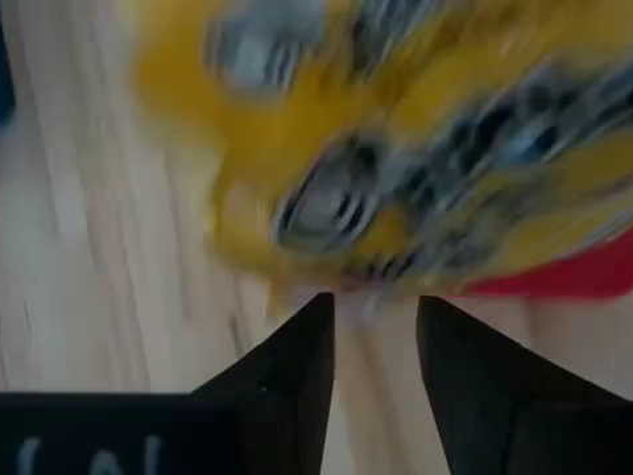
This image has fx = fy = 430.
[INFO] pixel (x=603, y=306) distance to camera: 17 cm
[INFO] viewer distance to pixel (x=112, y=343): 25 cm
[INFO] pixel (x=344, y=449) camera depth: 21 cm
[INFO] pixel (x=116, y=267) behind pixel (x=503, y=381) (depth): 19 cm
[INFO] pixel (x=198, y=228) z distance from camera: 24 cm
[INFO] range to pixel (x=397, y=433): 20 cm
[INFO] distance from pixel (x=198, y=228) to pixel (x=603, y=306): 20 cm
